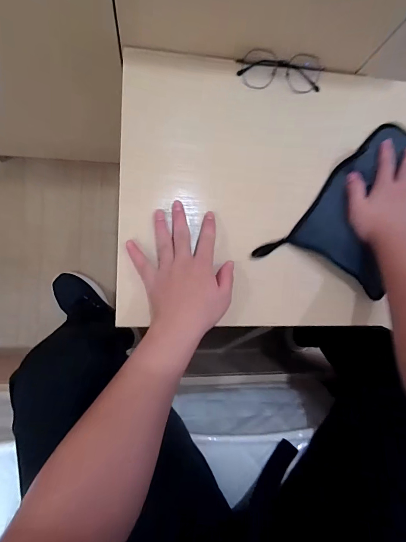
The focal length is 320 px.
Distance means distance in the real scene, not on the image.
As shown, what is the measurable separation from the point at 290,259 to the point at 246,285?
0.08 metres

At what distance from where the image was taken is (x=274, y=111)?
493mm

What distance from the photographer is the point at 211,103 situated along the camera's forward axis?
1.632ft

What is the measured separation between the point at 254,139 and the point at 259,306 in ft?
0.87

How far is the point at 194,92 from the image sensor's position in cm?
49.1

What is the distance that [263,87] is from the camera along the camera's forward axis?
484mm

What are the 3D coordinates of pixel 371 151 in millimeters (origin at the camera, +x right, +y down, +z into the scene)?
(262, -186, 493)

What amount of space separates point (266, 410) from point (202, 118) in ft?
1.66

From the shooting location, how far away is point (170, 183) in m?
0.51

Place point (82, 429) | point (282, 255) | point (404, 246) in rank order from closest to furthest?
point (82, 429), point (404, 246), point (282, 255)

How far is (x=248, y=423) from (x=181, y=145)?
1.527ft

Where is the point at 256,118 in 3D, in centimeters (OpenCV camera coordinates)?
(8.5, -24.0, 50.0)

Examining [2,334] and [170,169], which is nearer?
[170,169]

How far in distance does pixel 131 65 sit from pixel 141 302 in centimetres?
33.9

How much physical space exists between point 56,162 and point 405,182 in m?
0.85

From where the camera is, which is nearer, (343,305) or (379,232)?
(379,232)

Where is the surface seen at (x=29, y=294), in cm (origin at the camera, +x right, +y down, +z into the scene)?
(-49.1, 6.5, 89.6)

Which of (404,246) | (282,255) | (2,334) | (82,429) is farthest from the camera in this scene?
(2,334)

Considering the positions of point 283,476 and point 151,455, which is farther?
point 283,476

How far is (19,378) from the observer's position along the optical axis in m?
0.40

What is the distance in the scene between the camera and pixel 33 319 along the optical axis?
0.90 metres

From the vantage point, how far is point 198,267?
0.40 m

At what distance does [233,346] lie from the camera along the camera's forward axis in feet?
3.10
